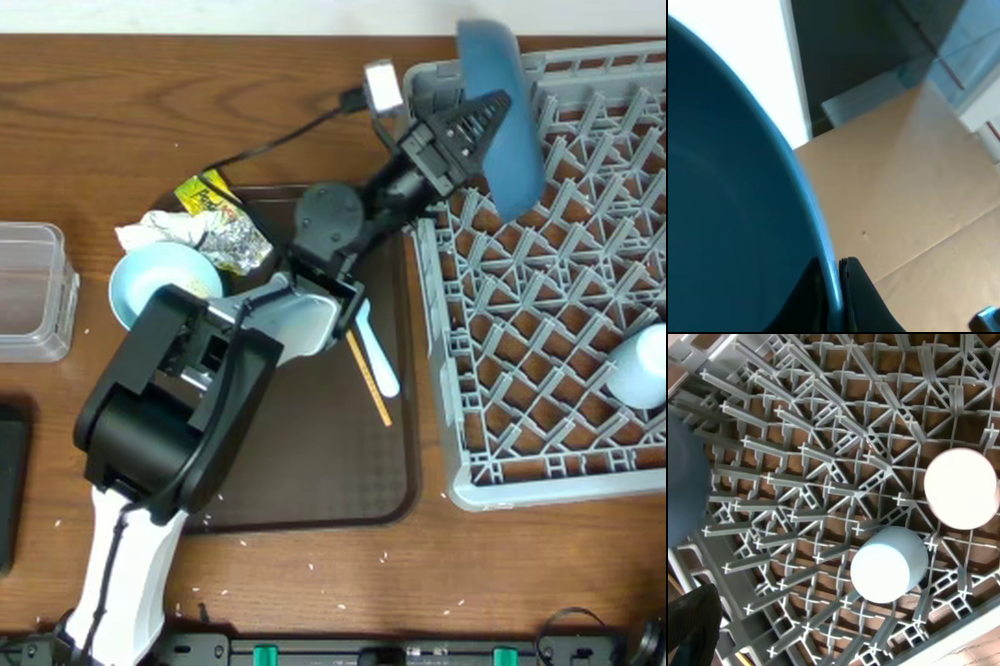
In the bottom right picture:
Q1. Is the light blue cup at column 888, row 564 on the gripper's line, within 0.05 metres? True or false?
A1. false

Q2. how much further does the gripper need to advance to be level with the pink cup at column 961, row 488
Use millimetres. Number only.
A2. 150

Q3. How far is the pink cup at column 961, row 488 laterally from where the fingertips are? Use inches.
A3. right by 2.7

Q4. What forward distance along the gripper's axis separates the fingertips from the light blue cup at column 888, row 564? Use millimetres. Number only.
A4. 154

